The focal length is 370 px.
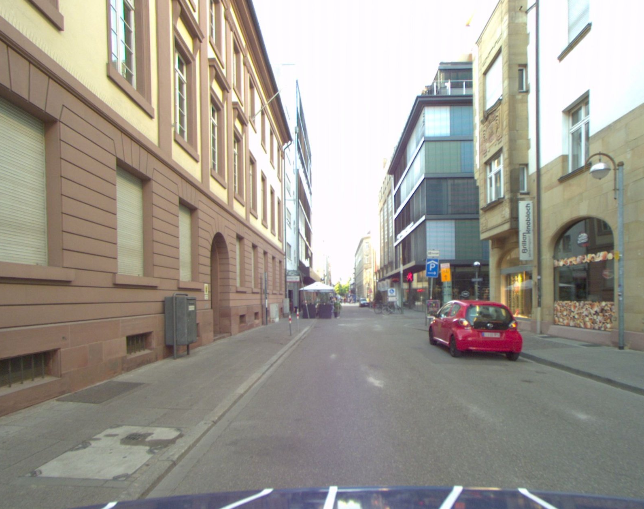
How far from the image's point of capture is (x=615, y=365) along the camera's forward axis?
7654 mm

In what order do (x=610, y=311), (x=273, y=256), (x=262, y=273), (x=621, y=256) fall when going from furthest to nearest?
(x=273, y=256)
(x=262, y=273)
(x=610, y=311)
(x=621, y=256)

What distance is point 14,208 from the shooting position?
525cm

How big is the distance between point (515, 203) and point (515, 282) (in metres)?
4.18

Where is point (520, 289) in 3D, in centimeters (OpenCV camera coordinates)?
(853, 155, 1541)

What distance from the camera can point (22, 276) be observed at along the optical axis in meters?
5.22

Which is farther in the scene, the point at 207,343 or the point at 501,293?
the point at 501,293

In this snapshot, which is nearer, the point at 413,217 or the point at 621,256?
the point at 621,256

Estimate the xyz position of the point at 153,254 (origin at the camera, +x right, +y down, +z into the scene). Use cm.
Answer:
(-369, 5, 833)

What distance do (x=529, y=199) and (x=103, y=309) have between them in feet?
45.9

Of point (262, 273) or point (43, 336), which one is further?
point (262, 273)

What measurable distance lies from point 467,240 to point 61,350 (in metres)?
28.2

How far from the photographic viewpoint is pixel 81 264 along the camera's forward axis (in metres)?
6.07

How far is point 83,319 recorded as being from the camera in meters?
5.98

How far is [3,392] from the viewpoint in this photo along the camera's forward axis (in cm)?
458

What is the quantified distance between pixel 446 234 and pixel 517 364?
2168 centimetres

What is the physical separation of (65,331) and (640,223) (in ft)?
39.3

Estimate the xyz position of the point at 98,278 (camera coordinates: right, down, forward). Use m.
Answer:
(-3.82, 0.45, 6.47)

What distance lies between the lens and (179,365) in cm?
835

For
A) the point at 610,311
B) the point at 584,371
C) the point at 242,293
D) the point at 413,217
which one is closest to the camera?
the point at 584,371

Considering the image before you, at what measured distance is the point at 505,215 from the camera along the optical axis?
14286mm

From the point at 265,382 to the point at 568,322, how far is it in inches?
397

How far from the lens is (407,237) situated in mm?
37465
